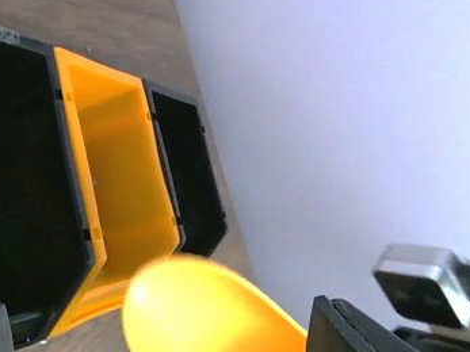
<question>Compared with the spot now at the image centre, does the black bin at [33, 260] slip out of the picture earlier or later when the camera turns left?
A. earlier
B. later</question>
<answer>B</answer>
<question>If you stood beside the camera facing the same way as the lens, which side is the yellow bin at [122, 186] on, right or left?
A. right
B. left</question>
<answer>B</answer>
